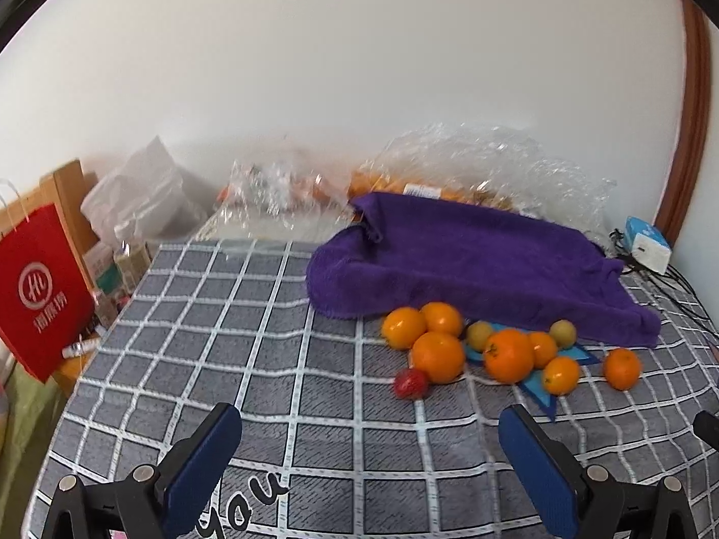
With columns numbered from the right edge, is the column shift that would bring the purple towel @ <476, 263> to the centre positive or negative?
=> Positive
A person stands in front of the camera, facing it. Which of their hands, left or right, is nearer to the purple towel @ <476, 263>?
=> Left
